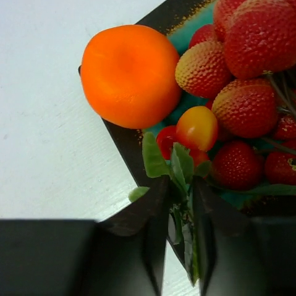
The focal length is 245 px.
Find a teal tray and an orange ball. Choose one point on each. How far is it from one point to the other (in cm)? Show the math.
Teal tray: at (126, 147), depth: about 20.2 cm
Orange ball: at (130, 73), depth: about 15.7 cm
Difference across the image: about 4.9 cm
Depth difference = 20.2 - 15.7 = 4.5 cm
Distance = sqrt(difference across the image^2 + depth difference^2) = sqrt(4.9^2 + 4.5^2) = 6.7 cm
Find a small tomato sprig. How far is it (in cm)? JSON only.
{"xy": [197, 128], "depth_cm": 14.0}
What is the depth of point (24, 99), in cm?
25.4
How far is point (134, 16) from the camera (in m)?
0.24
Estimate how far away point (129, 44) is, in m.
0.16
